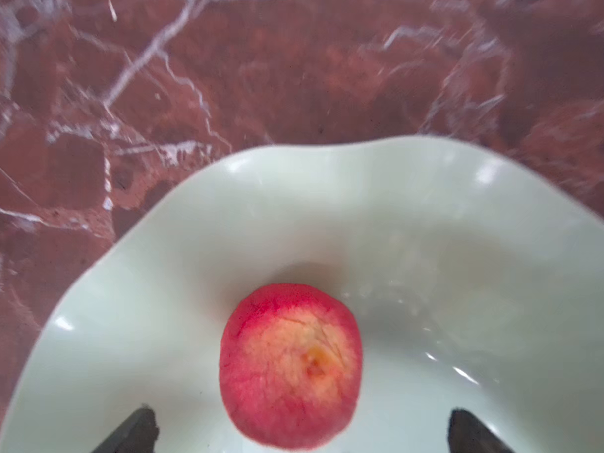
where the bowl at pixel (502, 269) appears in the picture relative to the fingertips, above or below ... above
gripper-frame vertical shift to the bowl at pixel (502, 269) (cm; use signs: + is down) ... -3
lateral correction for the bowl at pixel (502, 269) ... right
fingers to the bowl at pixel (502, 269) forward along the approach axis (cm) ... 3
